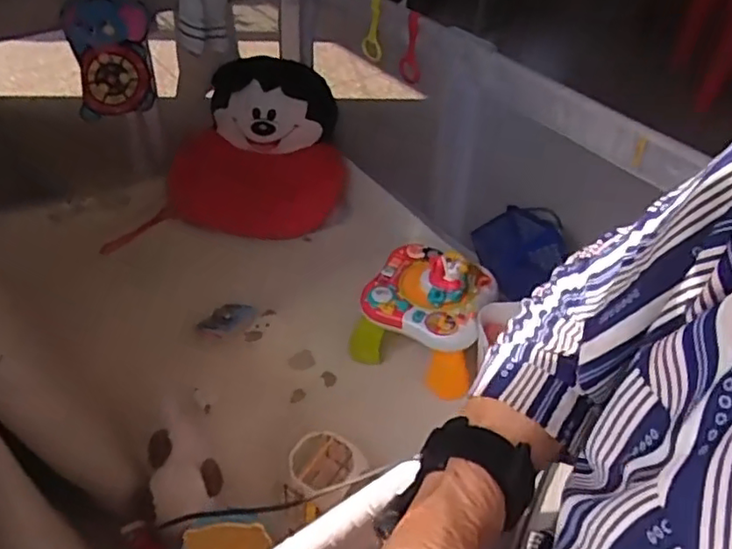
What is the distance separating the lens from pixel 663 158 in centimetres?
105.3

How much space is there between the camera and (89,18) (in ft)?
4.966

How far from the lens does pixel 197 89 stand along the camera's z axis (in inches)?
79.82

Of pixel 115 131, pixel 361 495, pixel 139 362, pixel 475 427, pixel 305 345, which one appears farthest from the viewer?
pixel 115 131

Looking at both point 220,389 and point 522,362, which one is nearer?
point 522,362

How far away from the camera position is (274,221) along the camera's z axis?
1.961 m

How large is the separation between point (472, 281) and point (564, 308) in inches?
42.98

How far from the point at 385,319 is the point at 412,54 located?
0.618 meters

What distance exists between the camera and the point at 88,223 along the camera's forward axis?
1.812 m

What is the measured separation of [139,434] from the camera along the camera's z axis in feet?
4.106

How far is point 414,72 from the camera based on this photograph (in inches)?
58.25

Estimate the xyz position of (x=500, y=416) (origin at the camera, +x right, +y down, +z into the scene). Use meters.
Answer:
(0.071, 0.074, 0.337)

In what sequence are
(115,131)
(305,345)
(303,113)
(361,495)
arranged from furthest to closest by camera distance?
(115,131) > (303,113) > (305,345) > (361,495)

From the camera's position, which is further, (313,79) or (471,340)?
(313,79)

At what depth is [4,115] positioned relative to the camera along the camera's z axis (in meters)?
1.870

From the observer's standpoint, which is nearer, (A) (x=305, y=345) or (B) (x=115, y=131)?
(A) (x=305, y=345)

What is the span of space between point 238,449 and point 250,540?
48.8 cm

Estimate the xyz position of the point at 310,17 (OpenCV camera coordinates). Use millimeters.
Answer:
(-153, -715, 1679)

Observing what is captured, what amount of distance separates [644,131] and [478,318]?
1.723 ft

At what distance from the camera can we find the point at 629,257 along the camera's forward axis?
293 millimetres

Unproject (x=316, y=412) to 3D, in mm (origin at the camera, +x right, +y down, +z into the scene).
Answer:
(-112, 313, 1462)

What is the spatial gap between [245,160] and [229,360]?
3.061 feet

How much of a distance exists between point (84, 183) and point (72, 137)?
0.539 feet
